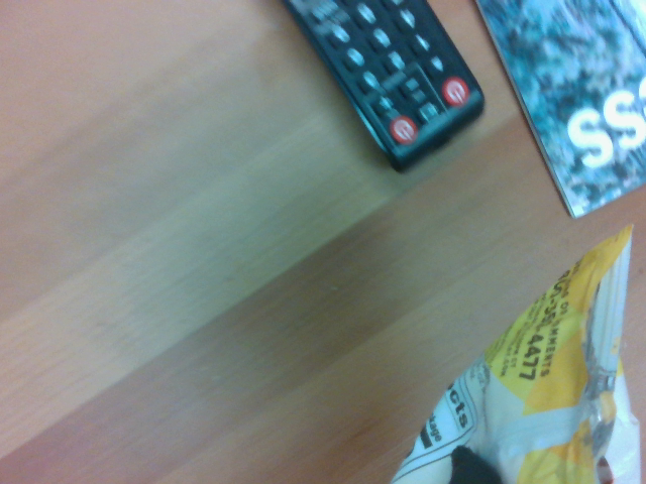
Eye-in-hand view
the point at [481, 98] depth from viewpoint: 23.4 centimetres.
estimated depth of the point at [100, 75]: 24.4 centimetres.
measured depth of the point at [435, 143]: 23.7 centimetres.
camera range to the point at [599, 217]: 26.6 centimetres.
straight-line distance the point at [110, 416] to the point at [102, 220]: 8.0 centimetres.
